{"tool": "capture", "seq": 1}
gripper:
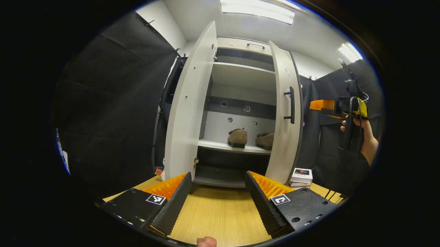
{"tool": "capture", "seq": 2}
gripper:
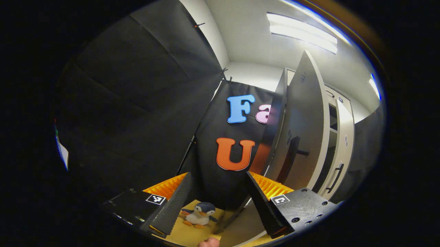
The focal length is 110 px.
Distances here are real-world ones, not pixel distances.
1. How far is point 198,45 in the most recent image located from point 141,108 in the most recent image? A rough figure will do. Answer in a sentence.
I get 50 cm.
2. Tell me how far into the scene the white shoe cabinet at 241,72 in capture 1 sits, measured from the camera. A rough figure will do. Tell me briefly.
Roughly 48 cm from the viewpoint.
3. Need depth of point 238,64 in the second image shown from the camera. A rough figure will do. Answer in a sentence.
Point 238,64 in the second image shown sits about 171 cm away.
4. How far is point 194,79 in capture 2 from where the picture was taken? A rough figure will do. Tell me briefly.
Estimated at 57 cm.
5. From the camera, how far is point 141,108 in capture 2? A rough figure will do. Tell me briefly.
34 cm or so.
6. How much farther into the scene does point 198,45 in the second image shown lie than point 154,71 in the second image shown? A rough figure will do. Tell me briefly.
Something like 13 cm.
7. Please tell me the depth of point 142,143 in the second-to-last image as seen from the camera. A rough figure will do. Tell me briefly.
About 65 cm.
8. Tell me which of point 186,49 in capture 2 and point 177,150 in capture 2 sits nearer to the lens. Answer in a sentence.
I'd say point 186,49 in capture 2.
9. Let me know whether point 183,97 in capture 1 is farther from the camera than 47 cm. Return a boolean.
False
